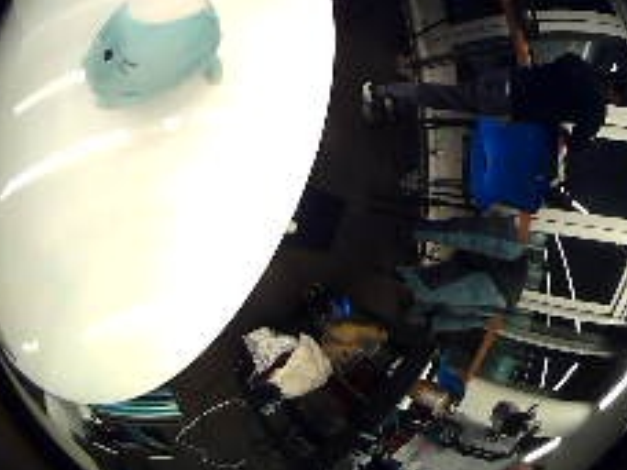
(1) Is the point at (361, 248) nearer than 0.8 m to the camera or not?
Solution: no
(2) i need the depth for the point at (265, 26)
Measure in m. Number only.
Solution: 0.17
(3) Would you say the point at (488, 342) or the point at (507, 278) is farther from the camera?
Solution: point at (488, 342)
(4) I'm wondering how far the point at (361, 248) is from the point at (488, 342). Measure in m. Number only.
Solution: 1.51
